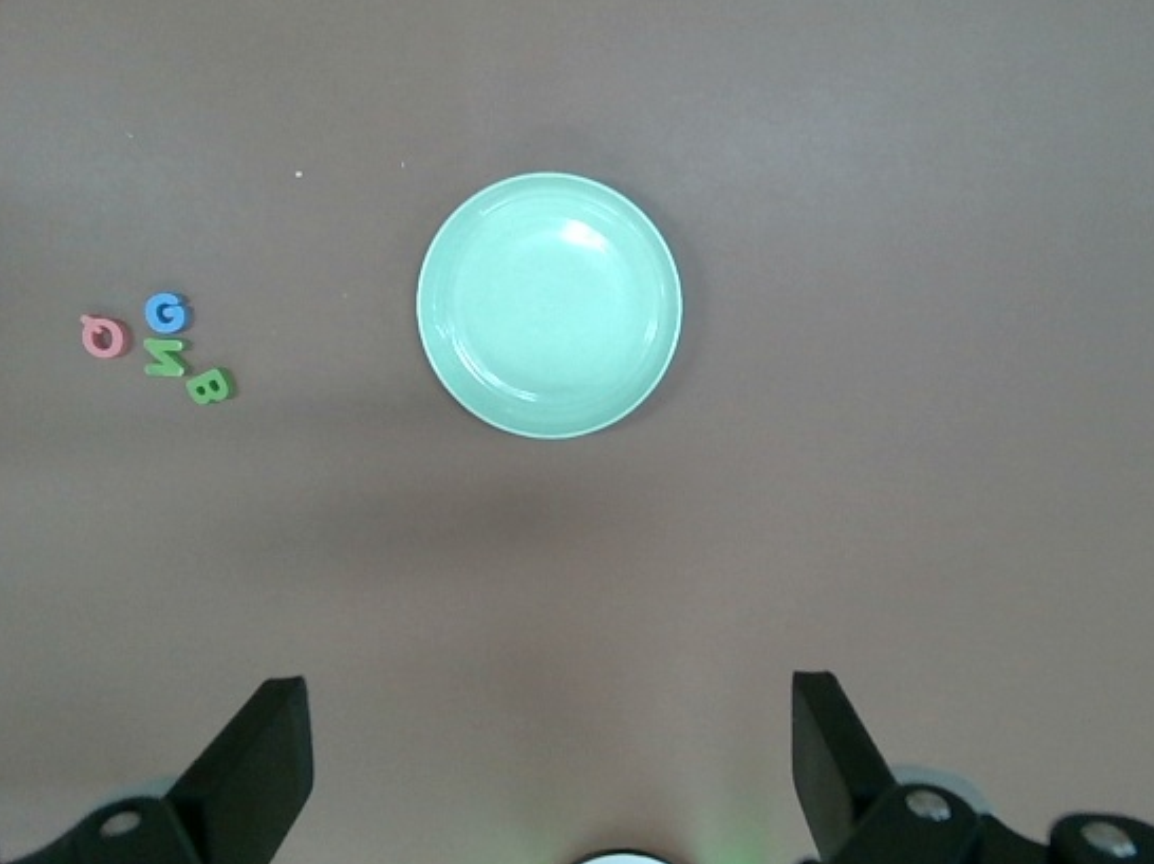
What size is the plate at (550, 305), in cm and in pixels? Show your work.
True span ≈ 19.8 cm
Edges: (549, 174), (549, 438)
Span in the image = 438 - 174 = 264 px
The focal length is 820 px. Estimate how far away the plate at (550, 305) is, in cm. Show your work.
Depth = focal length · true span / span in the image = 820 · 19.8 / 264 = 61.5 cm
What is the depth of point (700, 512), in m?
0.659
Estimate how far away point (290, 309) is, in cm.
64.3
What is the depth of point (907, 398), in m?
0.637
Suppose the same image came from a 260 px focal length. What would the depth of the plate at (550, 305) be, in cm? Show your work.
Depth = focal length · true span / span in the image = 260 · 19.8 / 264 = 19.5 cm
